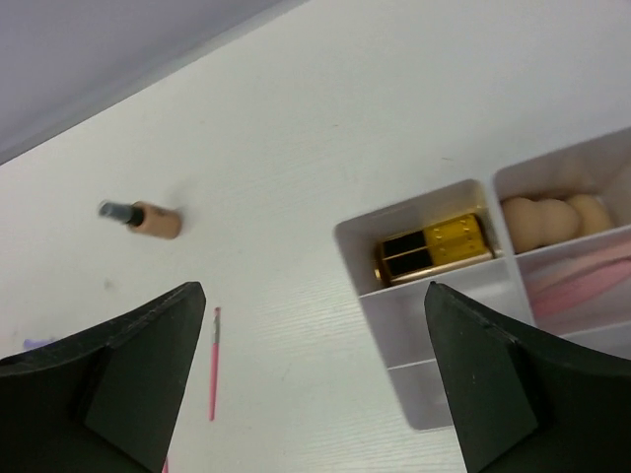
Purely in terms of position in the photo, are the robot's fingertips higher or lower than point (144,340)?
Higher

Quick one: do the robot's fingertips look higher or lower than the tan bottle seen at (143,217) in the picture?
Lower

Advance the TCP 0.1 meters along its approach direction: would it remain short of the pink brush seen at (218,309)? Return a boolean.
True

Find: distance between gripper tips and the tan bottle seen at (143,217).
33.3 centimeters

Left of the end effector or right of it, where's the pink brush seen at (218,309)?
Left

